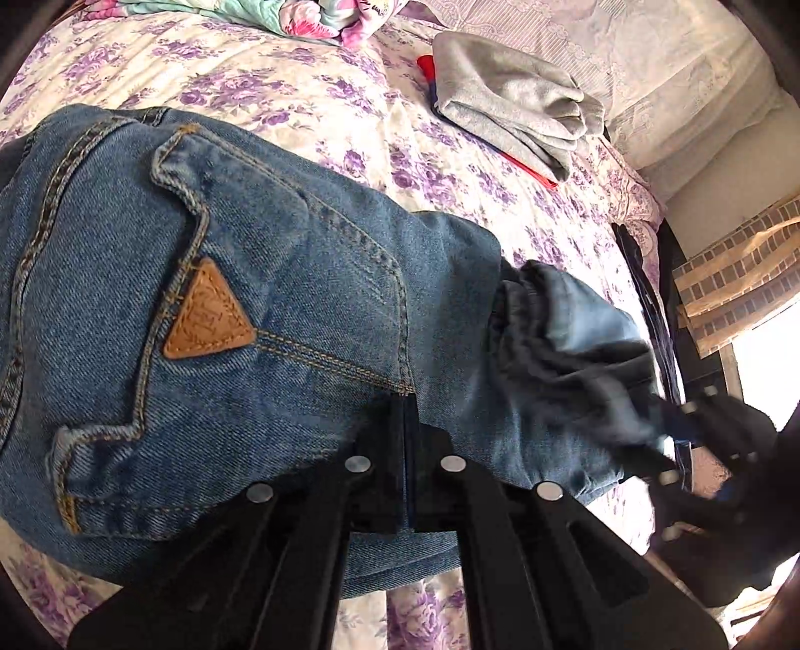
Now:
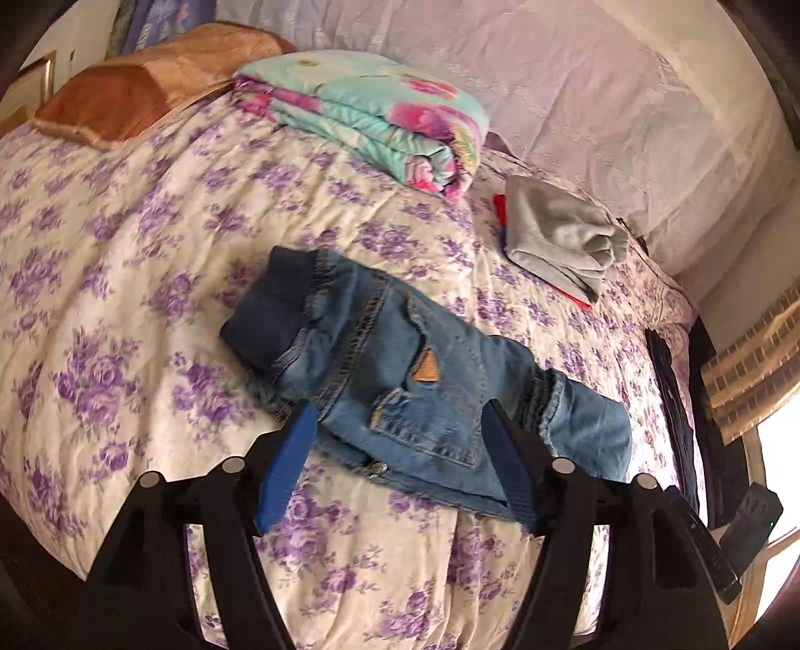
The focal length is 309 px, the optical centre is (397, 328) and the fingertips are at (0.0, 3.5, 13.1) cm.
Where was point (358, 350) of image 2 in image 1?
[20, 308]
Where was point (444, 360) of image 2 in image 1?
[270, 276]
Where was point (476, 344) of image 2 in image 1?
[384, 227]
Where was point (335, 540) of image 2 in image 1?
out of view
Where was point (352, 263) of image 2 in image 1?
[77, 107]
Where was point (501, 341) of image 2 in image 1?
[440, 221]
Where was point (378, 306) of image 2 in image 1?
[70, 170]
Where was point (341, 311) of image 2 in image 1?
[16, 218]
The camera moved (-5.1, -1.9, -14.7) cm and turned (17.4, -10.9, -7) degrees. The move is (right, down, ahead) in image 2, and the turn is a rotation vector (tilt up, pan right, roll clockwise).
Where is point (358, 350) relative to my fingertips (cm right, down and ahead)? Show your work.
Same point in image 1: (20, 308)
Lens distortion: too large to triangulate
Estimated depth ≈ 18.9 cm
Right of the camera = (x - centre x) * depth / focal length = (358 - 397) * 18.9 / 309 = -2.4 cm
Down from the camera = (y - centre y) * depth / focal length = (350 - 328) * 18.9 / 309 = 1.3 cm
Offset = (right, down, depth) - fingertips = (-2.4, 1.3, 18.9) - (0.0, 3.5, 13.1) = (-2.4, -2.2, 5.8) cm
Between the fingers? no
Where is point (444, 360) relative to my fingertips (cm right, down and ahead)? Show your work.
Same point in image 1: (270, 276)
Lens distortion: small
Without the rotation = (270, 276) rotated by (-17.4, 10.9, 7) degrees = (337, 360)
Shift in x = 337 - 444 = -107 px
Pixels from centre = 337 - 397 = -60 px
Depth = (focal length * move right - pixels from centre * move ahead) / shift = (309 * (-5.1) - (-60) * (-14.7)) / (-107) = (-1575.9 - 882) / (-107) = -2457.9 / (-107) = 23.0 cm
Right of the camera = (x - centre x) * depth / focal length = (444 - 397) * 23.0 / 309 = 3.5 cm
Down from the camera = (y - centre y) * depth / focal length = (360 - 328) * 23.0 / 309 = 2.4 cm
Offset = (right, down, depth) - fingertips = (3.5, 2.4, 23.0) - (0.0, 3.5, 13.1) = (3.5, -1.1, 9.9) cm
Between the fingers? no
